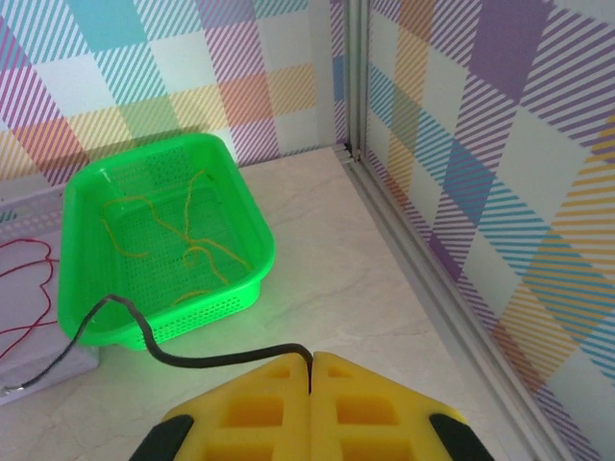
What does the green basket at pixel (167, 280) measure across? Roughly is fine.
10 in, roughly.
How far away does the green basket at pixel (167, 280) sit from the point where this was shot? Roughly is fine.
Estimated at 22 in.
